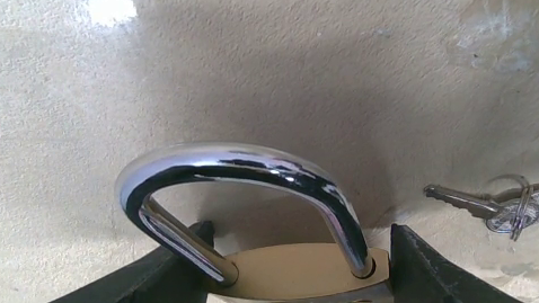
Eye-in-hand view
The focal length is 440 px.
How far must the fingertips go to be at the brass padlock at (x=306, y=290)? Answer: roughly 2.7 centimetres
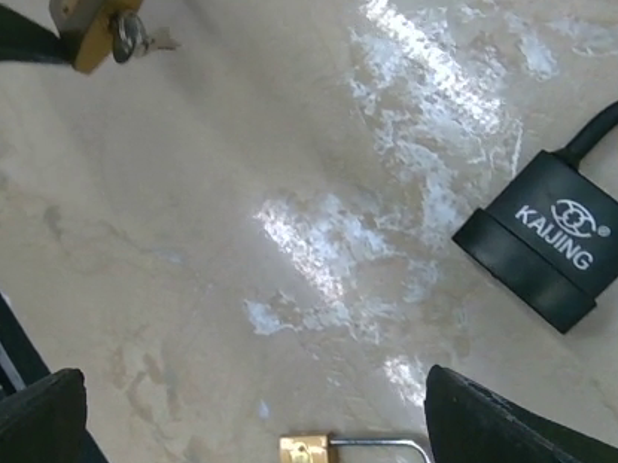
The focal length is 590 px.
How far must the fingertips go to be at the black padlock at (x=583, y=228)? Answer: roughly 14.1 centimetres
